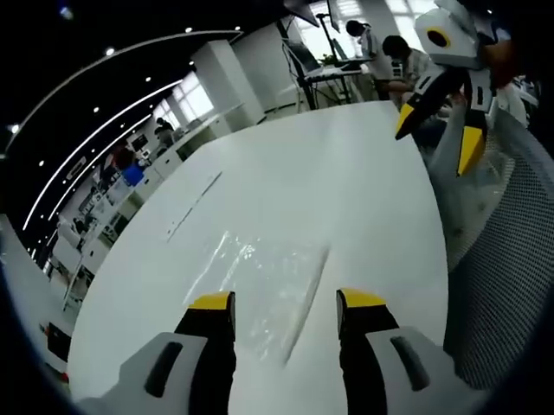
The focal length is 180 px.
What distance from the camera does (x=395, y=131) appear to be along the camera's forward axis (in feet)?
1.27

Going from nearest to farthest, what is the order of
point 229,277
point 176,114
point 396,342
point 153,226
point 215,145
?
point 396,342 < point 229,277 < point 153,226 < point 215,145 < point 176,114

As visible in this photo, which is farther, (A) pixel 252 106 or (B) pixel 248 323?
(A) pixel 252 106

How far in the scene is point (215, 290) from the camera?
0.853 ft

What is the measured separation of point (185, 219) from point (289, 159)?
334 millimetres

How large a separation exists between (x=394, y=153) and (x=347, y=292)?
1.155ft

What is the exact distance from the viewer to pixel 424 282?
0.15 meters

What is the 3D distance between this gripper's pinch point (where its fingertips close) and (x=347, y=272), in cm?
11.9

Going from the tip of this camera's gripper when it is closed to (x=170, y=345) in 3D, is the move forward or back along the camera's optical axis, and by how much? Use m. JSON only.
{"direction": "back", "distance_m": 0.078}

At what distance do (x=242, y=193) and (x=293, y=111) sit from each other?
4.09 metres

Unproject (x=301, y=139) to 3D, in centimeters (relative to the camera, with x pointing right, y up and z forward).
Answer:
(6.0, 21.4, 54.0)

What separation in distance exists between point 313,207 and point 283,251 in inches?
3.63

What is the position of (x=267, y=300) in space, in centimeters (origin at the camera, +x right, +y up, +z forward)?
(-2.0, -12.1, 21.9)

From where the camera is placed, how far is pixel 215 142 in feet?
3.54

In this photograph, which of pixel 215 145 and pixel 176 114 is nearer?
pixel 215 145

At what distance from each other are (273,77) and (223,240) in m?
4.93

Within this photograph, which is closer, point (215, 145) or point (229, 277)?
point (229, 277)

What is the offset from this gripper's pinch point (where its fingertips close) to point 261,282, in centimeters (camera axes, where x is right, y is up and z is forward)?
(-2.6, -5.4, 11.8)

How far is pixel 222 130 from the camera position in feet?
9.95

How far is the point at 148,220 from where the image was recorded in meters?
0.62

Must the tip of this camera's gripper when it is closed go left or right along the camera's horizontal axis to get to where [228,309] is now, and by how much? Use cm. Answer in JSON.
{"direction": "left", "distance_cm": 2.5}

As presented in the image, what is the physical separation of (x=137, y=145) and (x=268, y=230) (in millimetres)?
5056

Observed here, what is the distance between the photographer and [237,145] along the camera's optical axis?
774 millimetres

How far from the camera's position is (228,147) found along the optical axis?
82.3 cm

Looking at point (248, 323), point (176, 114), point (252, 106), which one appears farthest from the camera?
point (176, 114)

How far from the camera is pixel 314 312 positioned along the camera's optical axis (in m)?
0.18

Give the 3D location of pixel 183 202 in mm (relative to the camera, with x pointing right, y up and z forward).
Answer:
(-333, 19, 559)
